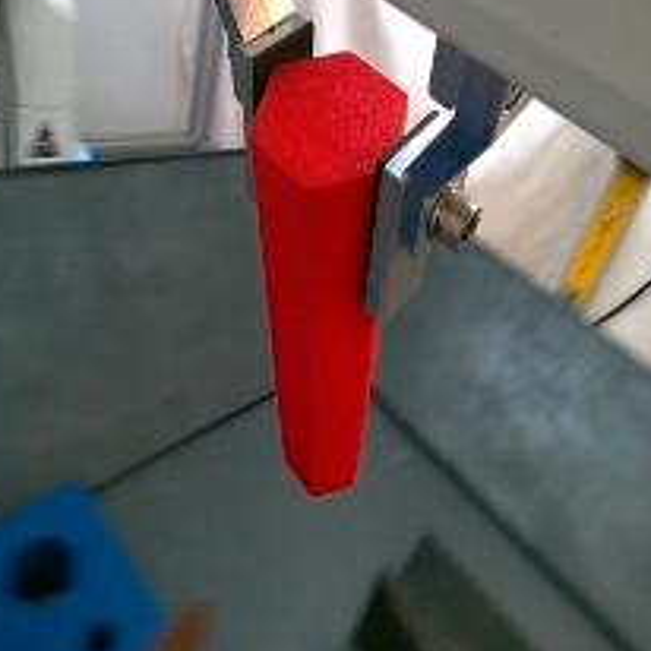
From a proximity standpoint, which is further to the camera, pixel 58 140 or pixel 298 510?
pixel 58 140

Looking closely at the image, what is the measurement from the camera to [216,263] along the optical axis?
0.526 metres

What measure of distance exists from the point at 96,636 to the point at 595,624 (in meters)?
0.470

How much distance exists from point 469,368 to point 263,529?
298 mm

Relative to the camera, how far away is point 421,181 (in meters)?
0.109

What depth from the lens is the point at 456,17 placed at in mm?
78

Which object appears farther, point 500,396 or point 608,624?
point 500,396

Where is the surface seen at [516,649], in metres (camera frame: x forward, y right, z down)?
(0.419, 0.160, 0.204)

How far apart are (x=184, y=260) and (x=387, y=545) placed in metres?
0.293

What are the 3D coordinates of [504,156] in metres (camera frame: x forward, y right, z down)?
(0.733, 0.258, -0.184)

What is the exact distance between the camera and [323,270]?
135mm

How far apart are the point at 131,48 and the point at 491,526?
907 millimetres

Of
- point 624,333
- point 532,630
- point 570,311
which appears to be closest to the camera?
point 532,630

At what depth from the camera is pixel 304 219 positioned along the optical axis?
123 millimetres

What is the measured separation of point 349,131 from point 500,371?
52.4cm

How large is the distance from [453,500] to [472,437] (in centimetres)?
6.2

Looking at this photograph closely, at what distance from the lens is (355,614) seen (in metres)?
0.425

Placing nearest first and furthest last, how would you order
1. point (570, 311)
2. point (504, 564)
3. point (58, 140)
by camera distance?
point (504, 564)
point (58, 140)
point (570, 311)

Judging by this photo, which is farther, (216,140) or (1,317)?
(216,140)

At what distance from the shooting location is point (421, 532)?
0.512m

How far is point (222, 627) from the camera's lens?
379 millimetres

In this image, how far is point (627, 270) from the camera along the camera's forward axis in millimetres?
649

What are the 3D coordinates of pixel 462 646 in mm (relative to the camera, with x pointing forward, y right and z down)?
(431, 119, 208)
